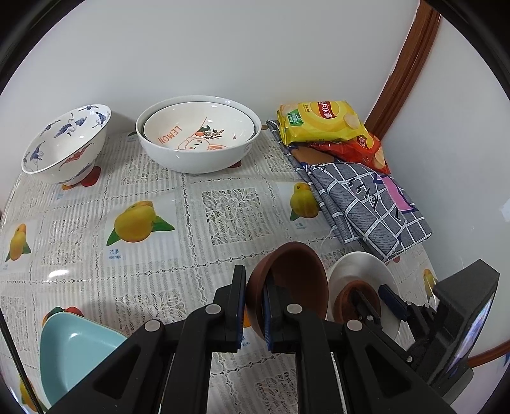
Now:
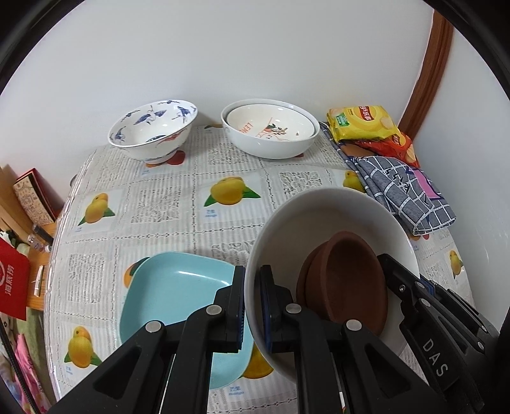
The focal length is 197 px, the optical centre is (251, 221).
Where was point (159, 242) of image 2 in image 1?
[66, 289]
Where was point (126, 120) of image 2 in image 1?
[45, 134]
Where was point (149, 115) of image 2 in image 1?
[69, 125]
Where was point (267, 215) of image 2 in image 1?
[181, 254]
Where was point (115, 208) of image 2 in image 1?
[31, 244]
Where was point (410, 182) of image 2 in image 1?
[378, 194]
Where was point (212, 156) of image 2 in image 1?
[128, 172]
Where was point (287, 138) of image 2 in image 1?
[221, 143]
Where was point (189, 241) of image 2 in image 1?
[93, 291]
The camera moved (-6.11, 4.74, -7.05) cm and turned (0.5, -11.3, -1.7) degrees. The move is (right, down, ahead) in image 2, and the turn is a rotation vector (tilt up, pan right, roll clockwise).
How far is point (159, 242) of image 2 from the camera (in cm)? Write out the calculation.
Same point in image 1: (66, 289)
Lens distortion: too large to triangulate
Depth: about 25.2 cm
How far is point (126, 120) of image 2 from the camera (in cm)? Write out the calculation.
Same point in image 1: (45, 134)
Lens distortion: too large to triangulate
Depth: about 30.9 cm
